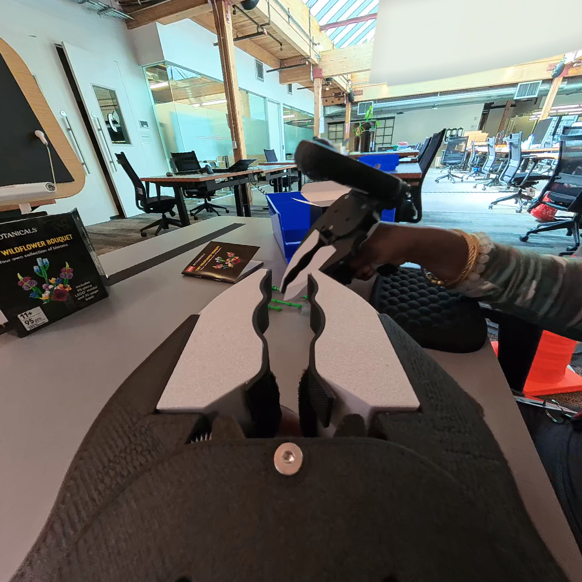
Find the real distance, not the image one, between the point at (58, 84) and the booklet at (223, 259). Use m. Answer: 5.373 m
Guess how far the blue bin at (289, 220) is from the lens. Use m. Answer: 0.682 m
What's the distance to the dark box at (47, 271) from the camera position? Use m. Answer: 0.321 m
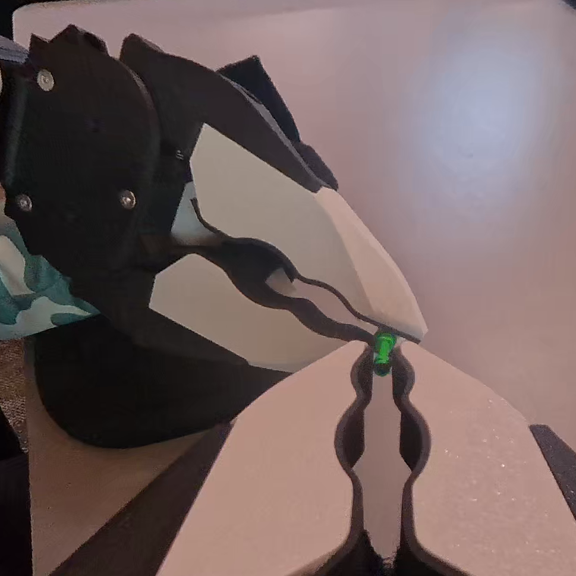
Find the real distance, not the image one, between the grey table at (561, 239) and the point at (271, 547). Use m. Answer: 0.312 m
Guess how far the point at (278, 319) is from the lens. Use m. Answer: 0.163 m
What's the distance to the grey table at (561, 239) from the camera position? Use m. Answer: 0.305 m
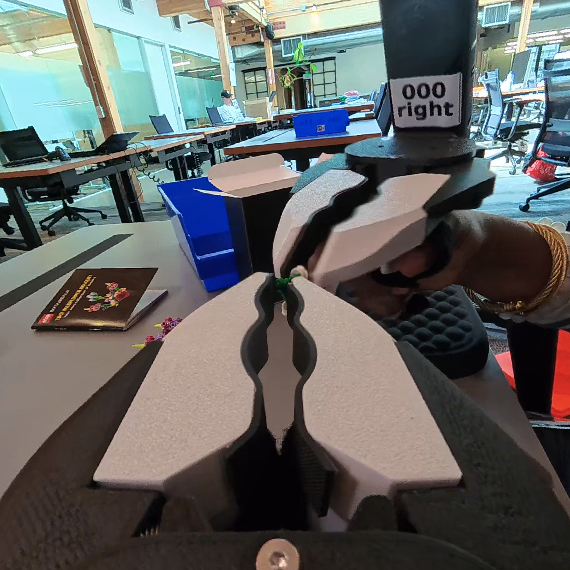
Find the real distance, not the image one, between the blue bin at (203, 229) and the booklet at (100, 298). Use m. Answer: 0.297 m
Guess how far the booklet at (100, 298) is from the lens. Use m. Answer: 0.433 m
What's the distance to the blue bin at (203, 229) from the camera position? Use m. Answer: 0.698 m
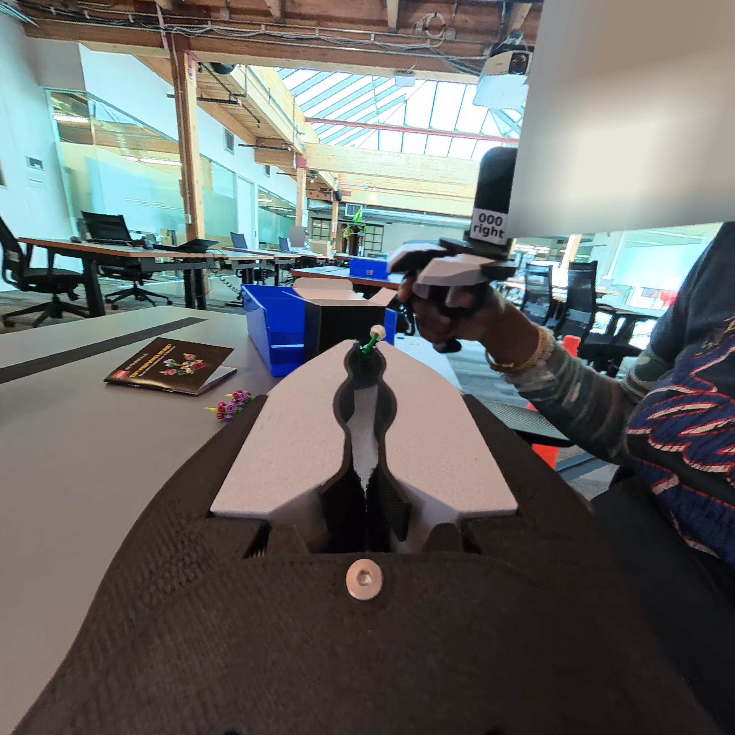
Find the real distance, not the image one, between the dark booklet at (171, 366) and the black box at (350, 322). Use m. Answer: 0.246 m
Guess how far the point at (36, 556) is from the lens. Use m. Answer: 0.177 m
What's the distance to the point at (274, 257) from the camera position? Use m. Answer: 4.176 m
